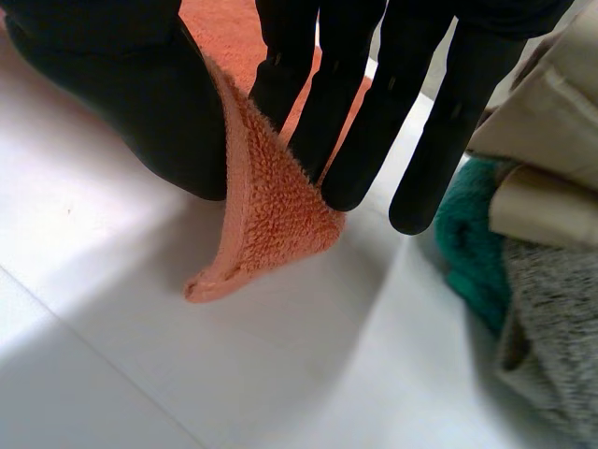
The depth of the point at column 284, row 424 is 4.5 in.
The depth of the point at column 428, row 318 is 6.6 in.
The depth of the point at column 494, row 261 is 6.5 in.
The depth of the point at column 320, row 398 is 4.8 in.
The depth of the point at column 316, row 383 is 4.9 in.
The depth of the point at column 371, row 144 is 4.9 in.
